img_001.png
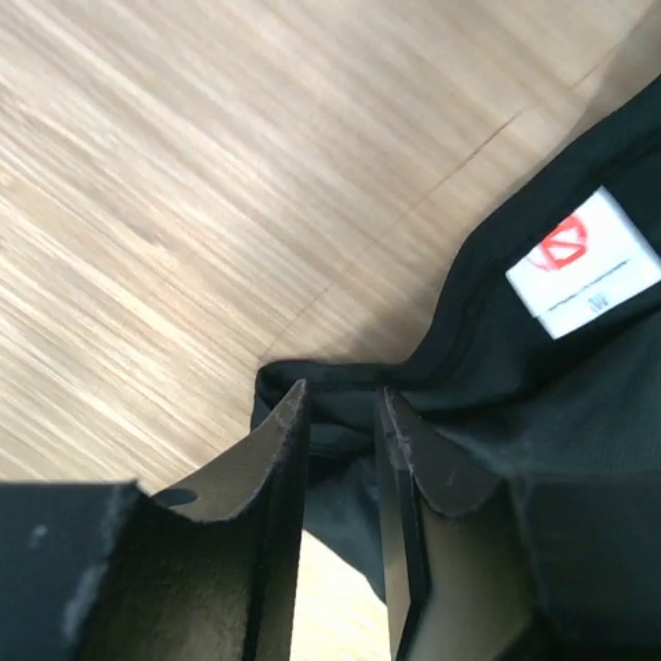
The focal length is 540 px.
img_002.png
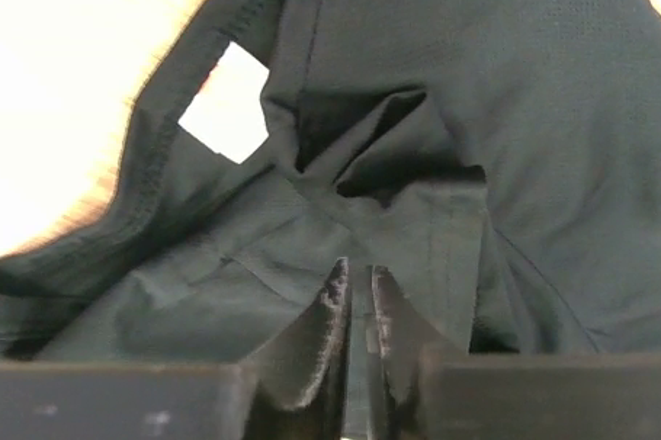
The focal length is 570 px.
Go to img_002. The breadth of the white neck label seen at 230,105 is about 2.1cm.
